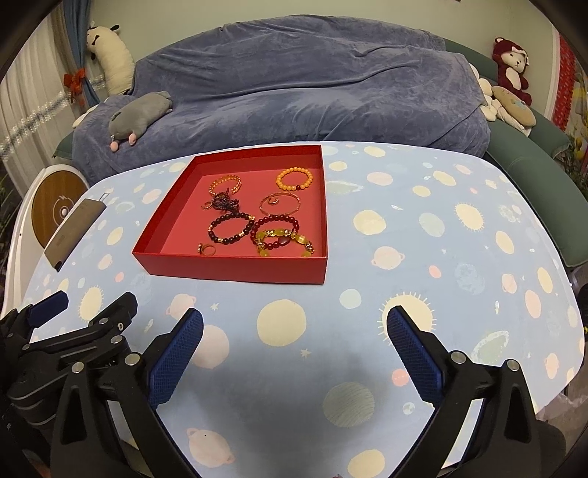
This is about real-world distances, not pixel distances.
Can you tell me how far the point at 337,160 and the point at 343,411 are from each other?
1.334ft

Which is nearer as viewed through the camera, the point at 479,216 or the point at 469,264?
the point at 469,264

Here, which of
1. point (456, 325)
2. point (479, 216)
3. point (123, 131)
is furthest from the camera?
point (123, 131)

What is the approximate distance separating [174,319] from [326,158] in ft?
1.25

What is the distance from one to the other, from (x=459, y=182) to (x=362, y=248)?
29.5cm

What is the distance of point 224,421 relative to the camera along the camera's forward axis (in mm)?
163

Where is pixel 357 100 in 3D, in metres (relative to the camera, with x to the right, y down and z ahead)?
(0.273, -0.649, 0.835)

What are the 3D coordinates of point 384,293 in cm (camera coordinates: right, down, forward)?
(10.1, 5.2, 24.2)

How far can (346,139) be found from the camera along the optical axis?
83.0 cm

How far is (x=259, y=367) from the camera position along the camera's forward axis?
0.20 meters

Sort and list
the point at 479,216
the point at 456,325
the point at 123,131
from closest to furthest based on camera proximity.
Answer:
the point at 456,325, the point at 479,216, the point at 123,131

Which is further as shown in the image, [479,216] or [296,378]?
[479,216]

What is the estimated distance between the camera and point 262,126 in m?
0.81

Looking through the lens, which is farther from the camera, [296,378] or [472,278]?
[472,278]

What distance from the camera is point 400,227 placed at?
298mm

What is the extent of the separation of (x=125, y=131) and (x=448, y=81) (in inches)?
66.85

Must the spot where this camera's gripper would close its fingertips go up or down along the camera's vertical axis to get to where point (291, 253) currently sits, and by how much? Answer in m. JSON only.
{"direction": "up", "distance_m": 0.028}

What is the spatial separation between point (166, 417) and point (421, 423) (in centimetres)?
25.8

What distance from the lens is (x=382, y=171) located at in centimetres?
38.7

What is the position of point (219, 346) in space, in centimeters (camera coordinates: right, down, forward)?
(-7.9, 10.4, 21.4)

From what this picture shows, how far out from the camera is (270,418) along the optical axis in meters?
0.17

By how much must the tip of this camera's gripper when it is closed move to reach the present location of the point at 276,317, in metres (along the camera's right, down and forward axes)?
(-0.021, 0.038, 0.106)

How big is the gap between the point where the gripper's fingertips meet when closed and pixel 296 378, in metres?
0.11

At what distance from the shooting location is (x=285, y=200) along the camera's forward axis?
1.141ft

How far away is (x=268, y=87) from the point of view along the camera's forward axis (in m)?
1.00

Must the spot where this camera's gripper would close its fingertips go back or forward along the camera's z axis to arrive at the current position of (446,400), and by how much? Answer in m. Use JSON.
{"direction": "back", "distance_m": 0.088}

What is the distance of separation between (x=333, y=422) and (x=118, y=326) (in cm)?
19.1
